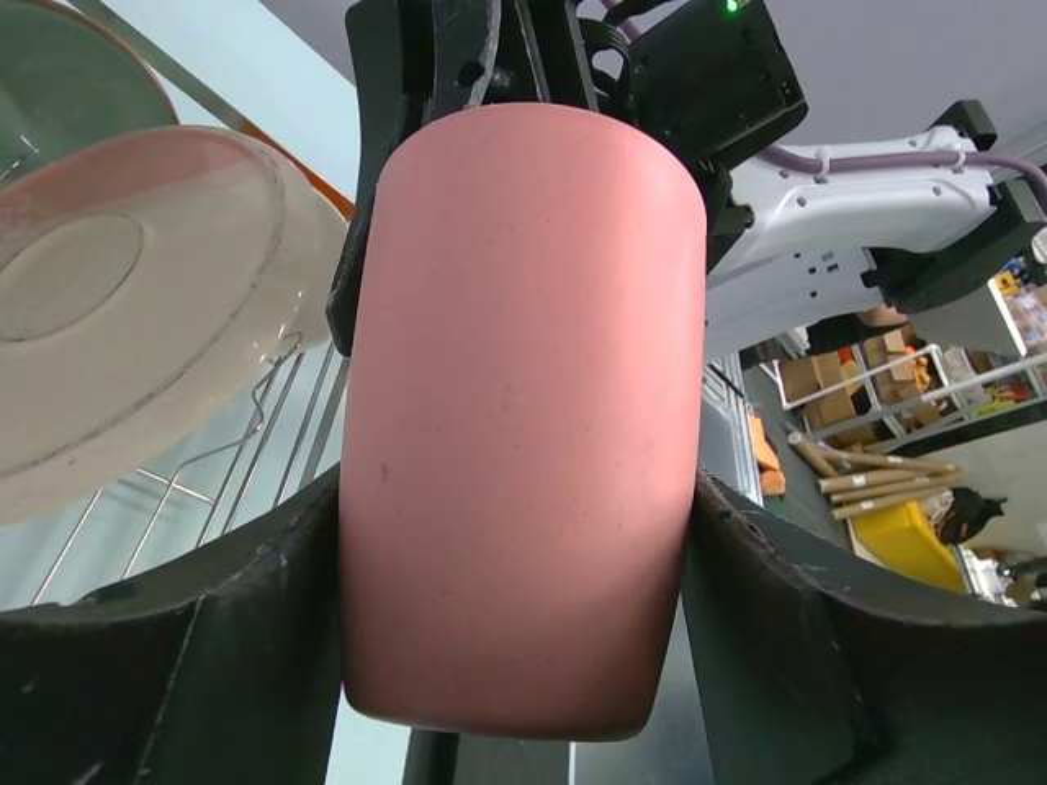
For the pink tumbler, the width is 6.2 cm.
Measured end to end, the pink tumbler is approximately 10.0 cm.
